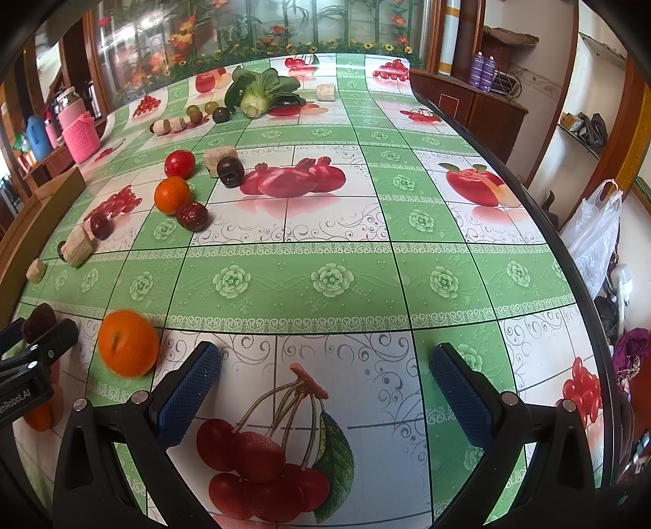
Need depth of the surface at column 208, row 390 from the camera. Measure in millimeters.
around 90 millimetres
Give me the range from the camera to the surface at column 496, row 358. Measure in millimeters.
around 105 millimetres
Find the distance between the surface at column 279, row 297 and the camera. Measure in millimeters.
around 130 millimetres
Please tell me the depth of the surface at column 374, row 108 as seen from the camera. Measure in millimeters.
around 324 millimetres
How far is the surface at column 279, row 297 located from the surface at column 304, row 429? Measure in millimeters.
around 68 millimetres
